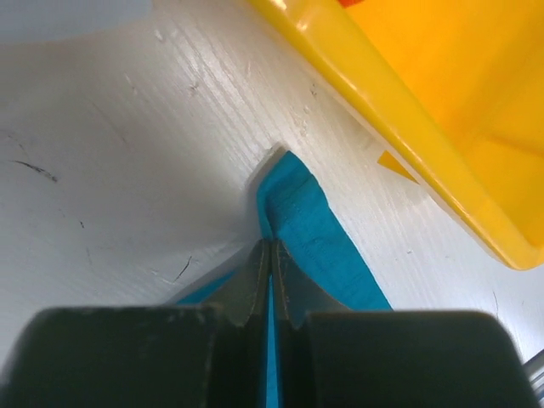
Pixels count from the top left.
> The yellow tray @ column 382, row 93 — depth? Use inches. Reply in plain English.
The range from the camera to the yellow tray @ column 382, row 93 is 3.0 inches.
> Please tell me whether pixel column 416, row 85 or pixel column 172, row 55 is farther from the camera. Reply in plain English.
Of pixel column 416, row 85 and pixel column 172, row 55, the more distant from the viewpoint is pixel column 416, row 85.
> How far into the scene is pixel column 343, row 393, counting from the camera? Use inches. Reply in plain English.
The depth at pixel column 343, row 393 is 1.1 inches.
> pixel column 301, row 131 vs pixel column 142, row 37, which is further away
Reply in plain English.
When pixel column 301, row 131 and pixel column 142, row 37 are compared by camera distance, the farther is pixel column 301, row 131.
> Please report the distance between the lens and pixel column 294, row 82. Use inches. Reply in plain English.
The range from the camera to pixel column 294, row 82 is 5.3 inches.
